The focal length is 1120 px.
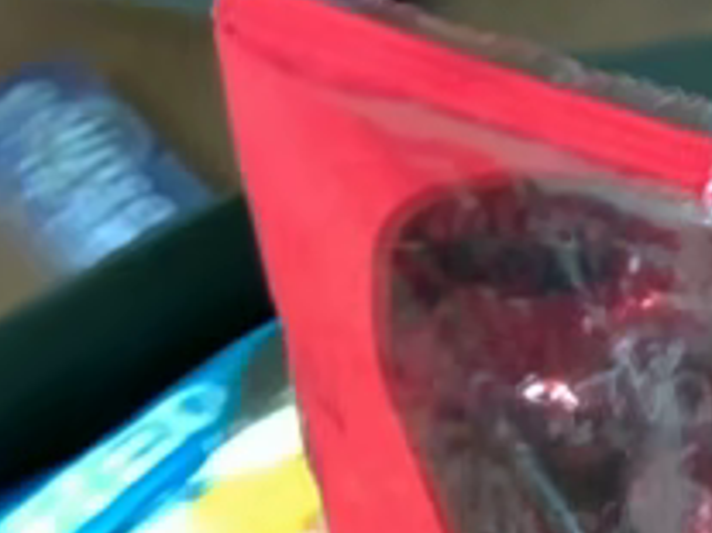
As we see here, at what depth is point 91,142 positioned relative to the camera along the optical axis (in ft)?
1.12

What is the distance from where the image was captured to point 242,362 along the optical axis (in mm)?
269

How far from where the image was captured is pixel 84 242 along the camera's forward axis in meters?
0.32

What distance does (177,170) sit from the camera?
13.60 inches

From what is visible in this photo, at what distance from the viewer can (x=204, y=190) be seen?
0.35 metres

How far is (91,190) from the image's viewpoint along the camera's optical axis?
328 millimetres

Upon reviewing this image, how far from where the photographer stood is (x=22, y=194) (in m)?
0.33

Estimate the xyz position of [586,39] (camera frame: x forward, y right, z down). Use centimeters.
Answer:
(37.5, 7.8, -7.5)

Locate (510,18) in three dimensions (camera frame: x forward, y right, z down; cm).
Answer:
(38.1, 5.3, -8.2)

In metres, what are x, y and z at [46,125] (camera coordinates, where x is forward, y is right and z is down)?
(0.344, -0.085, -0.039)

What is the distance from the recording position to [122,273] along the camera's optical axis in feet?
0.82

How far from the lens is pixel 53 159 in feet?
1.10
